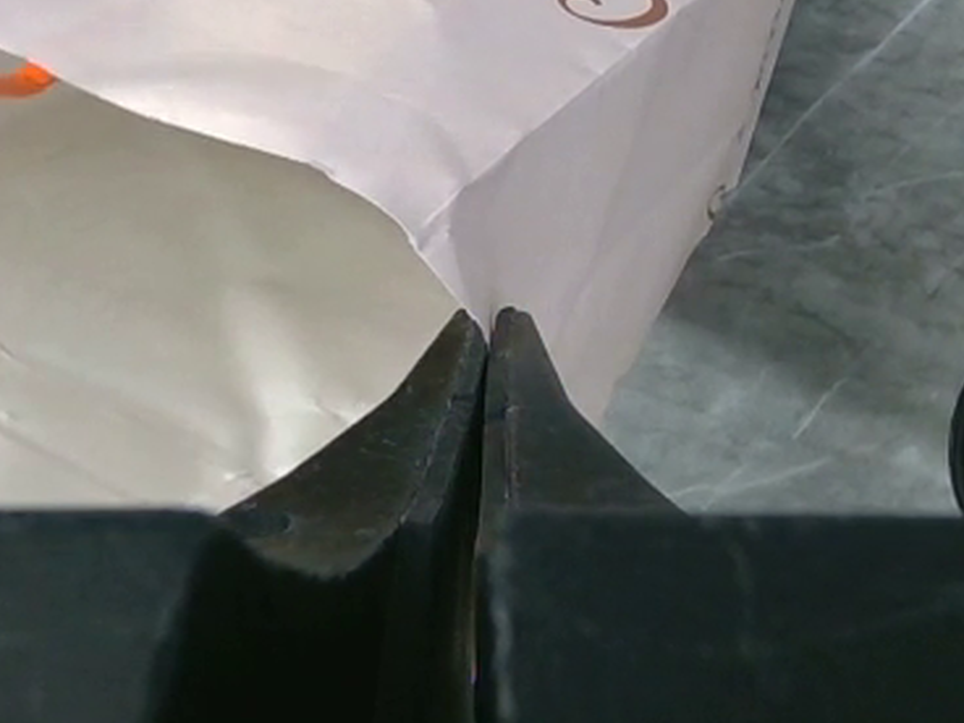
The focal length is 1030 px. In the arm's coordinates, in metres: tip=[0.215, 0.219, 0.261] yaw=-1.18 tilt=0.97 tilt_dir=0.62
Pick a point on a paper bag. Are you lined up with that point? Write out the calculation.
Paper bag: at (399, 51)
Going straight down, the gripper lands at: (585, 320)
Offset right in the picture ≈ -0.016 m
Offset up in the picture ≈ 0.043 m
Picture right, in the arm's axes = (cos(yaw), sin(yaw)) = (cos(-1.18), sin(-1.18)) = (0.381, -0.925)
Picture up, in the arm's axes = (-sin(yaw), cos(yaw)) = (0.925, 0.381)
Move = offset right × picture right + offset up × picture up = -0.016 × (0.381, -0.925) + 0.043 × (0.925, 0.381) = (0.034, 0.031) m
New position = tip + move = (0.215, 0.219) + (0.034, 0.031) = (0.249, 0.250) m
Distance to move = √(0.034² + 0.031²) = 0.046 m
Lined up (within 0.02 m)? 0.046 ≥ 0.02, so no
